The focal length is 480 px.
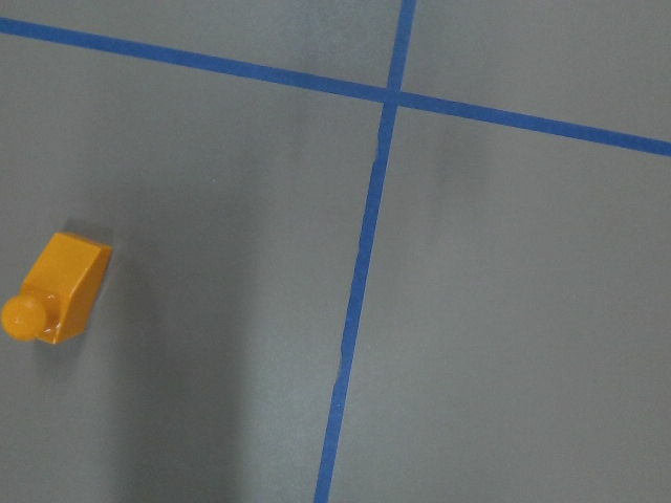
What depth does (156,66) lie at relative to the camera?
33.0cm

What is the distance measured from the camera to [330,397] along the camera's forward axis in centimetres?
34.9

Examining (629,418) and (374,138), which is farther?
(629,418)

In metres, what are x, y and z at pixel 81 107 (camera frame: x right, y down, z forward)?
(-0.173, -0.097, 0.328)

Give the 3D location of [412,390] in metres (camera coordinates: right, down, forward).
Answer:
(0.055, 0.102, 0.352)

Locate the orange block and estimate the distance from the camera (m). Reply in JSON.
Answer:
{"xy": [52, 292], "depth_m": 0.297}

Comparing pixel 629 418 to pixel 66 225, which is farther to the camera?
pixel 629 418

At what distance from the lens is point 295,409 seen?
34.8 cm

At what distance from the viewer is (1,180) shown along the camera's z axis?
1.078 feet

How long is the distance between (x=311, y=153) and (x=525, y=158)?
15.2 cm

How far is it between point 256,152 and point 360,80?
88 millimetres

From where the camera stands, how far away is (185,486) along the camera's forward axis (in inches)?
13.64

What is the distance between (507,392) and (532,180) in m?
0.15

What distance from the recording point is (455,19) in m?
0.34

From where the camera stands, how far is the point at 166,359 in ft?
1.12

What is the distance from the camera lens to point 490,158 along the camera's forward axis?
0.34m

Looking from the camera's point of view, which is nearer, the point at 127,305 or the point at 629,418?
the point at 127,305

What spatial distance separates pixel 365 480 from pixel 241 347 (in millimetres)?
133
